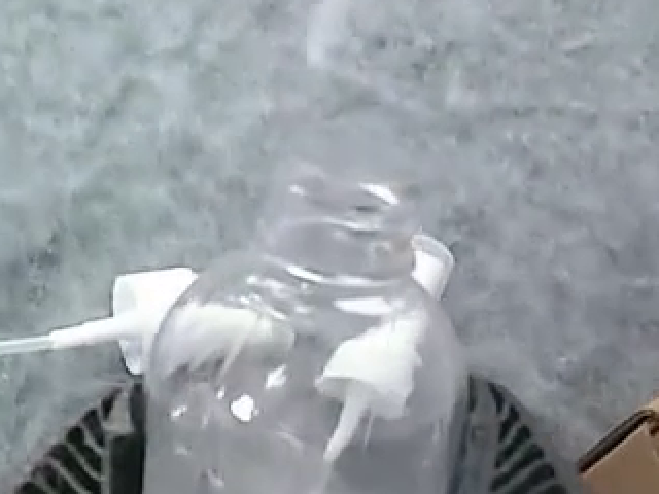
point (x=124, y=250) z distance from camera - 0.24 m
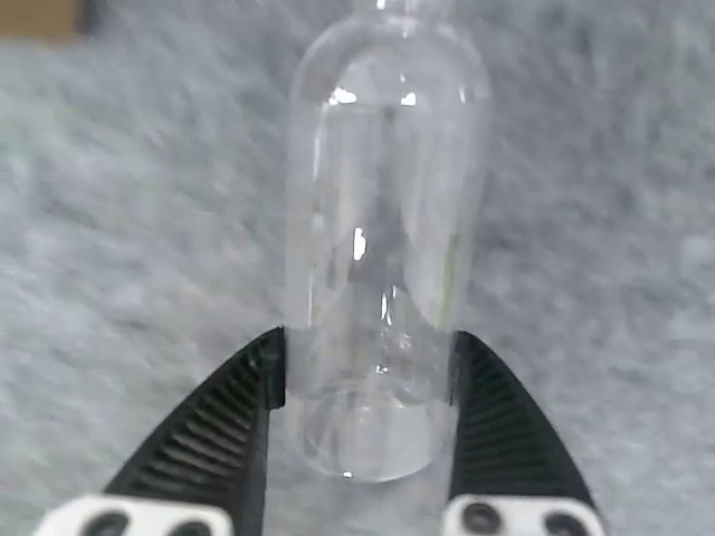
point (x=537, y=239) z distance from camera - 0.13 m
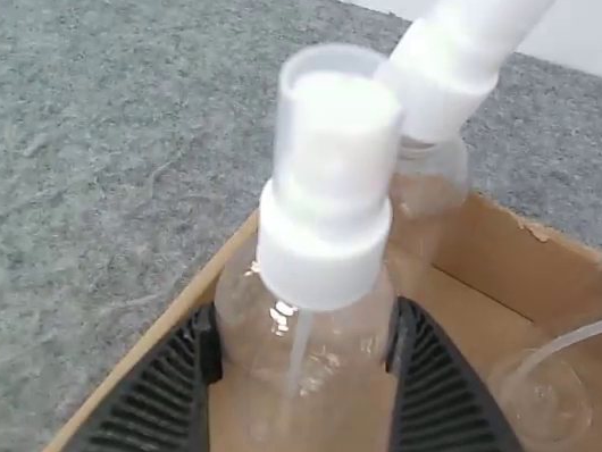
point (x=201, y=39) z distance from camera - 0.30 m
